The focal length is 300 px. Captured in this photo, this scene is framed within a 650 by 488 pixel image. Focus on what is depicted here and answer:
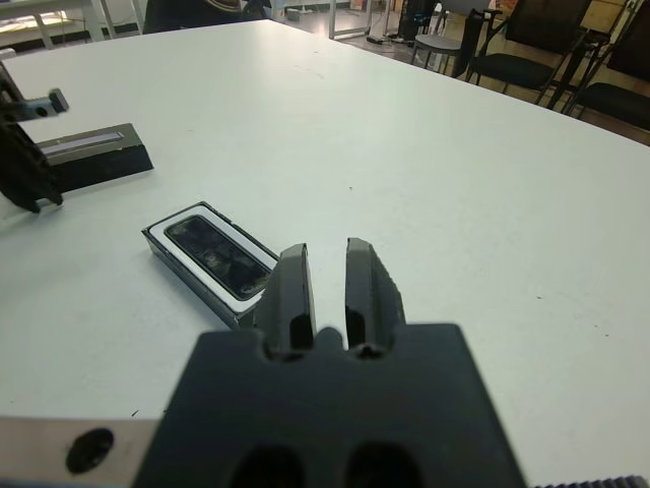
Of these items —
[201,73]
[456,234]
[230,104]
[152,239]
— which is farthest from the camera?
[201,73]

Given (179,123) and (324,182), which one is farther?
(179,123)

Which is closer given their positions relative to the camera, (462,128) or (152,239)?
(152,239)

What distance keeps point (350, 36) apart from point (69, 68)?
420.7 centimetres

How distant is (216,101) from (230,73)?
0.122 meters

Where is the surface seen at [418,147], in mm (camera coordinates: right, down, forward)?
(103, -140, 374)

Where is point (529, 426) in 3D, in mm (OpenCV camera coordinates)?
(105, 90, 162)

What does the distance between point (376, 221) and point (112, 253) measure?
210 mm

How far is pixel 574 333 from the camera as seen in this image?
0.204 meters

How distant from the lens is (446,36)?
8.990 ft

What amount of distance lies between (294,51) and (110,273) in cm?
61.8

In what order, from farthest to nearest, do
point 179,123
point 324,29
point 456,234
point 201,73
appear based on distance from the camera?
point 324,29, point 201,73, point 179,123, point 456,234

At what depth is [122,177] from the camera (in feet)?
0.945

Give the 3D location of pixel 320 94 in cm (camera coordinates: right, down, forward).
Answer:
(-2.4, -26.2, 47.4)

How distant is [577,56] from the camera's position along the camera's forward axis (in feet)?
6.769

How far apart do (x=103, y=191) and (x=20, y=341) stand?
150mm

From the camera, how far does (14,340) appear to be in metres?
0.171

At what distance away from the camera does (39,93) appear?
0.422 metres

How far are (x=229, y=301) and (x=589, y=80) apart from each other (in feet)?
10.307

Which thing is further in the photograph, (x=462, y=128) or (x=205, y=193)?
(x=462, y=128)

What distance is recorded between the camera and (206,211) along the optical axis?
0.227m

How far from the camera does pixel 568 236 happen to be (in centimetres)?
27.5

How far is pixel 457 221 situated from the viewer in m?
0.279
